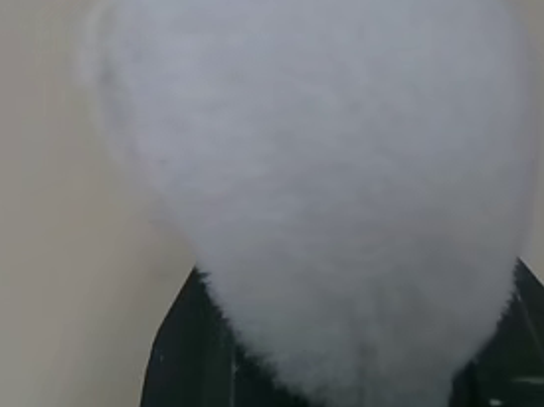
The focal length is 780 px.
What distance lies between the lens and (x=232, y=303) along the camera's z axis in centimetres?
6.3

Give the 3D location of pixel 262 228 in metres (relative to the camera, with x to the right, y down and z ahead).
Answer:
(-0.001, 0.002, 0.063)

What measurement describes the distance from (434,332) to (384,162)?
0.01m

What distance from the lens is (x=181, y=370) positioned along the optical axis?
2.43 inches

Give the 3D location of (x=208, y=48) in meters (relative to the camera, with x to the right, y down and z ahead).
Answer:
(-0.005, -0.013, 0.065)

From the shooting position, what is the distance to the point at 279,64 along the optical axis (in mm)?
62

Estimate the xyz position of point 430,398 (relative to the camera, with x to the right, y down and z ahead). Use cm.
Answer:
(1.3, 1.6, 6.4)

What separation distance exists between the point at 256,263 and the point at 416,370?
15 mm

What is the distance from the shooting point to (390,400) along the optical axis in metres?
0.06

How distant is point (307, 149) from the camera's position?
6.1cm

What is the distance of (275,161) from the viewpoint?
2.44 inches

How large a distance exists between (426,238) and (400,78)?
0.043 feet

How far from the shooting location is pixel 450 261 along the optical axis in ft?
0.21

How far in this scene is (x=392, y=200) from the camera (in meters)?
0.06

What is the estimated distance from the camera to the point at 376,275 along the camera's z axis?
0.204 feet
